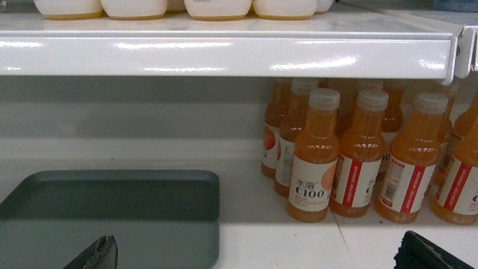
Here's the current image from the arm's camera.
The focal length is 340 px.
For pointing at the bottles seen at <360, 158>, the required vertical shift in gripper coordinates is down.
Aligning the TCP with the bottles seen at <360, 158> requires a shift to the right.
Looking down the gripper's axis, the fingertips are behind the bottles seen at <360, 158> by 13.9 in.
